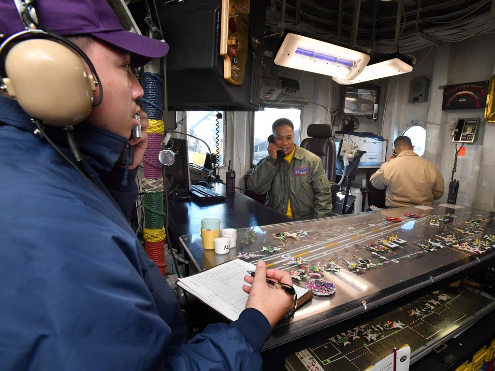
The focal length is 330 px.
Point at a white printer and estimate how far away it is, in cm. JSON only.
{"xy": [367, 146], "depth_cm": 331.5}
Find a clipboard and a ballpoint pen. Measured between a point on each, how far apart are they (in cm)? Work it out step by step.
Clipboard: pixel (227, 288), depth ≈ 70.7 cm
Ballpoint pen: pixel (277, 284), depth ≈ 62.8 cm
Difference across the image ≈ 10.4 cm
Depth difference = 70.7 - 62.8 = 7.9 cm
Distance = sqrt(difference across the image^2 + depth difference^2) = sqrt(10.4^2 + 7.9^2) = 13.1 cm
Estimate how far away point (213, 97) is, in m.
0.97
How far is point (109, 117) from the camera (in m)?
0.50
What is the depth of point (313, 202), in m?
1.88
